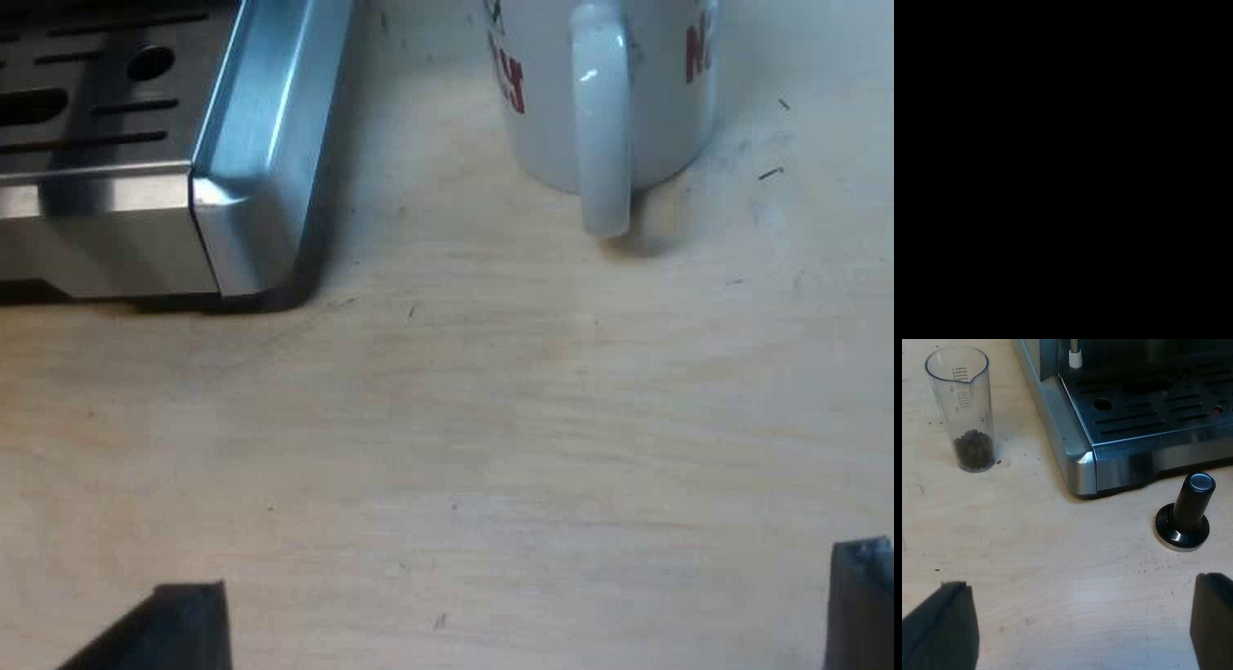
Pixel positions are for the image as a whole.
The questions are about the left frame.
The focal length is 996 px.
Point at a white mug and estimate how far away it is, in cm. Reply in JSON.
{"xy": [621, 82], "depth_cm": 29.7}
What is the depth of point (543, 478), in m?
0.316
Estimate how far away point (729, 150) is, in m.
0.378
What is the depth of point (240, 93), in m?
0.350
